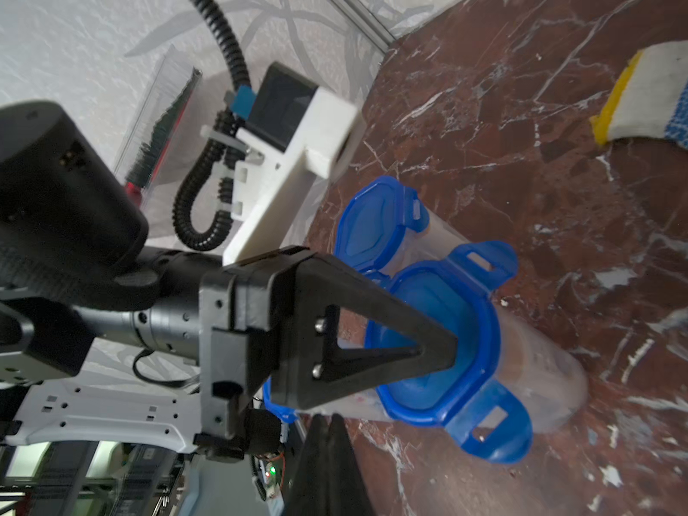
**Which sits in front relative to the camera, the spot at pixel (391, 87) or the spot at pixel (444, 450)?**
the spot at pixel (444, 450)

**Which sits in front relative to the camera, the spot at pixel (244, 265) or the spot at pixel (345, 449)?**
the spot at pixel (345, 449)

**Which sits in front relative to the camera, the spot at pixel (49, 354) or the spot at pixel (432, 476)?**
the spot at pixel (49, 354)

